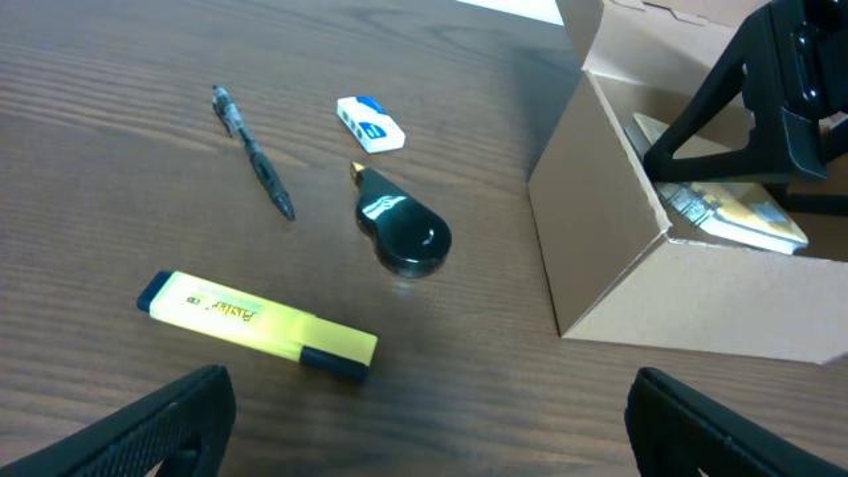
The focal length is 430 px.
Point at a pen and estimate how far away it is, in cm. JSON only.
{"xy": [221, 104], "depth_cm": 30.9}
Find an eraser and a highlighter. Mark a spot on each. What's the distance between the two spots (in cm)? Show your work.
Eraser: pixel (375, 130), depth ≈ 31.5 cm
Highlighter: pixel (183, 300), depth ≈ 20.6 cm
Difference in the image plane ≈ 13.5 cm
Depth difference = 31.5 − 20.6 = 10.9 cm
Distance = √(difference in the image plane² + depth difference²) = √(13.5² + 10.9²) = 17.4 cm
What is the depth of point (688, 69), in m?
0.28
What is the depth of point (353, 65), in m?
0.39
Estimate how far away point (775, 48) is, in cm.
14.7
